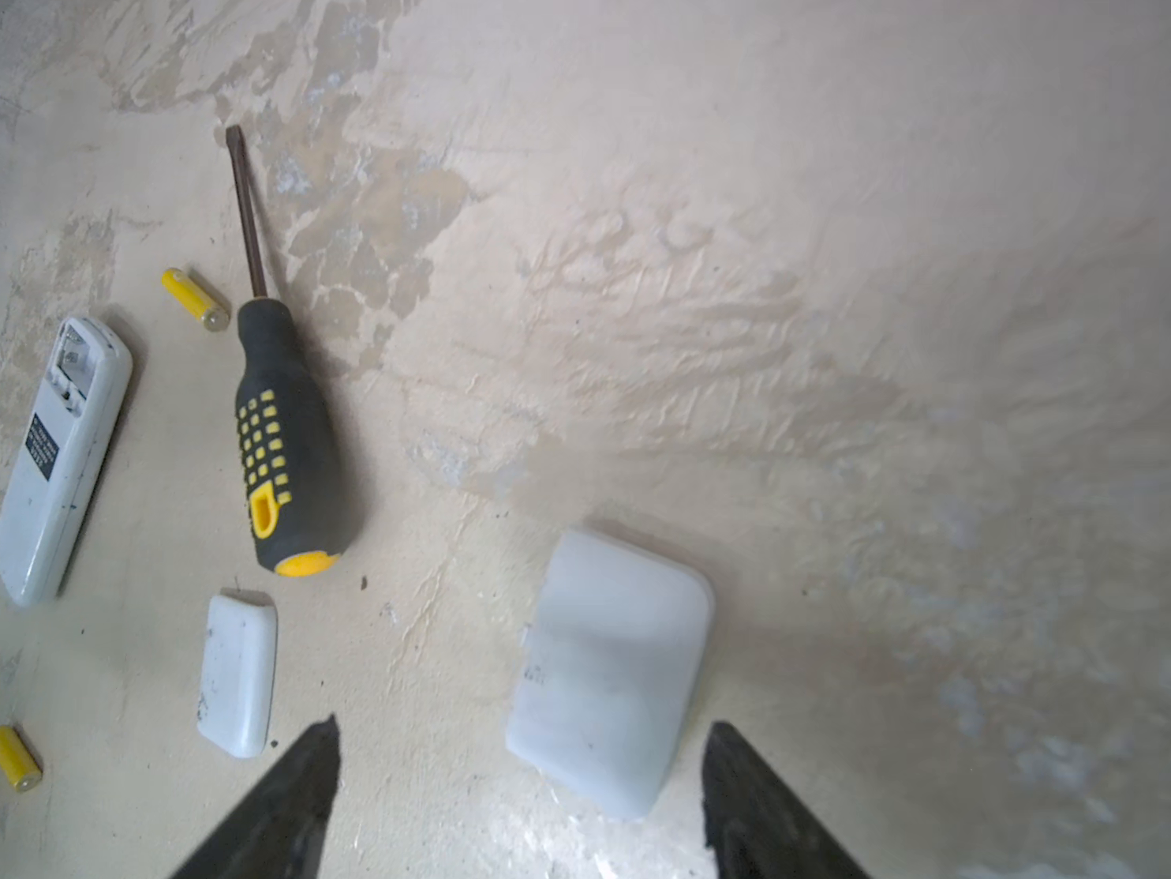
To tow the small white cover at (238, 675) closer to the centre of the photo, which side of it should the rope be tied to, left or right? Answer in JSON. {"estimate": "right"}
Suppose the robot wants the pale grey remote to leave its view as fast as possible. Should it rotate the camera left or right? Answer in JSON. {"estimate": "right"}
